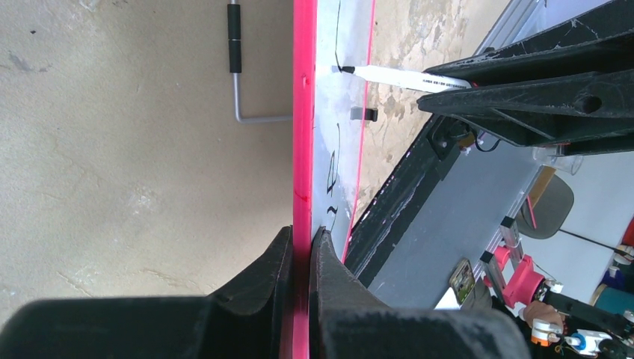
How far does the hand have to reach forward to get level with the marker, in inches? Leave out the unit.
2.9
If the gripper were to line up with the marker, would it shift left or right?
right
